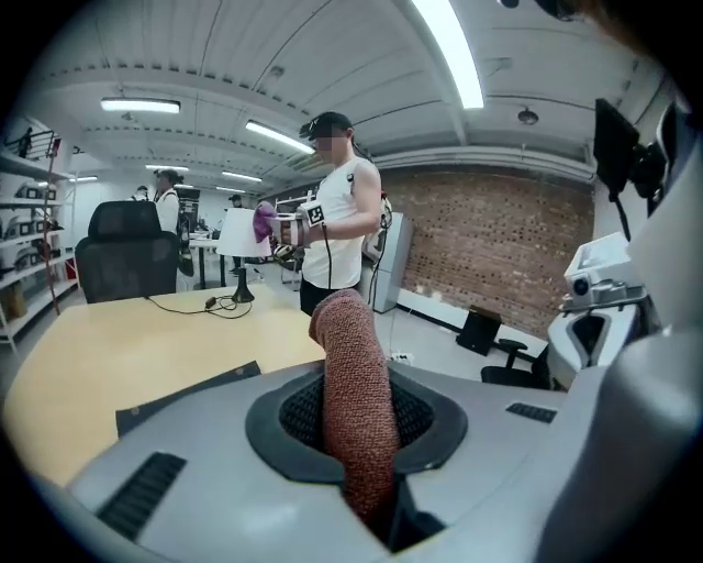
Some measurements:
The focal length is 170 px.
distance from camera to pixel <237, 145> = 2.64 m
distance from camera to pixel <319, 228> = 0.54 m
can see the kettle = No
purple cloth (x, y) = <265, 221>
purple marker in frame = No
